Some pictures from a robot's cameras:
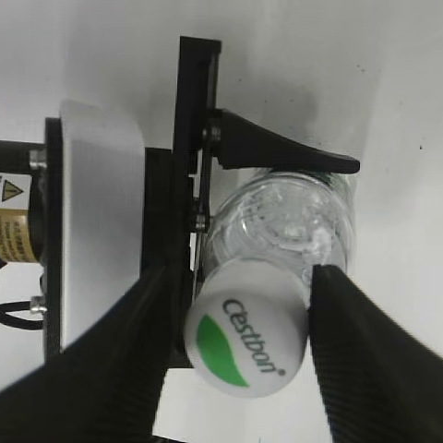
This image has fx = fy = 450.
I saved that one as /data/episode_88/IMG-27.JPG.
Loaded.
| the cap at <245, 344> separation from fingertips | 15 millimetres. |
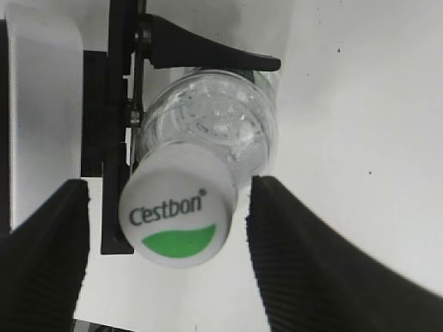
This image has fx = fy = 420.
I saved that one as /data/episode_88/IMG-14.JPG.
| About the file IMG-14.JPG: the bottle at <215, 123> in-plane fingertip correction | 18 millimetres right, 5 millimetres up. |
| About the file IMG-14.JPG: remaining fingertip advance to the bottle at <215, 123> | 47 millimetres. |
